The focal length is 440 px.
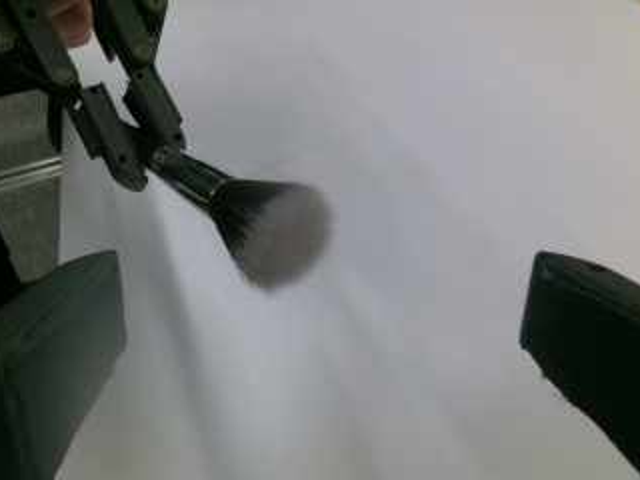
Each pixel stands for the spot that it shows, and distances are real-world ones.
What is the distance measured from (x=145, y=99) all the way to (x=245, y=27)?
10.79 inches

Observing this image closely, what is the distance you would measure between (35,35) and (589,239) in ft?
0.90

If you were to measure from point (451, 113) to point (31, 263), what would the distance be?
44.12 inches

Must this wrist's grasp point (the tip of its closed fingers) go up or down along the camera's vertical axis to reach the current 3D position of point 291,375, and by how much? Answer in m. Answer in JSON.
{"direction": "down", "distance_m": 0.054}

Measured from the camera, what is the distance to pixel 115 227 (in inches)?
9.72

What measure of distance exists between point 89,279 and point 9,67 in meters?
0.12

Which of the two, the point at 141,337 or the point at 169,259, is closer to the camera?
the point at 141,337

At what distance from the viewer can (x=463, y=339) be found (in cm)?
20.7

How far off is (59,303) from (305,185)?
213mm

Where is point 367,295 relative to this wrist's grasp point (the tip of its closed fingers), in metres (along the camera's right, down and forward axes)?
(0.024, 0.021, 0.108)

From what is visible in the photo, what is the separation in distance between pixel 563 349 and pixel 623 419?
0.01m

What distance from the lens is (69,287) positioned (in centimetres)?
6.7

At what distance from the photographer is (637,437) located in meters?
0.07

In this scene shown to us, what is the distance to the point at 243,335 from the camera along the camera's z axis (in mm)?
206

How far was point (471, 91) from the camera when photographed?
0.33m

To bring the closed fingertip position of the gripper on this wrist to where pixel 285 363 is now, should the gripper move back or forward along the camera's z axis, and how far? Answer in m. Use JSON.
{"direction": "forward", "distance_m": 0.085}

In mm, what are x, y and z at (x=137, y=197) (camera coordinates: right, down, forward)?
(-114, -27, 262)

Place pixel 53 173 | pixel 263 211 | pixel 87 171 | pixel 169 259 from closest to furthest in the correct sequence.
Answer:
pixel 263 211, pixel 169 259, pixel 87 171, pixel 53 173

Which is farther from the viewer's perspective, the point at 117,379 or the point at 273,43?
the point at 273,43

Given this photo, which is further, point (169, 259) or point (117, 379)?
point (169, 259)

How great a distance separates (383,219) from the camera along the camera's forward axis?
0.825ft

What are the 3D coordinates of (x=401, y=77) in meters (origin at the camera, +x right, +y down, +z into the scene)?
(0.062, -0.126, 0.341)

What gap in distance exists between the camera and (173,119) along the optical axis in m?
0.17

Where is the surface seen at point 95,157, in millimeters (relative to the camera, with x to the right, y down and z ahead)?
(-86, -32, 159)

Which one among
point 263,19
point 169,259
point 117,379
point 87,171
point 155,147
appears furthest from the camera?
point 263,19

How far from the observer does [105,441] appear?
6.86 inches

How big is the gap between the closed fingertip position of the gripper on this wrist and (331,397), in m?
0.10
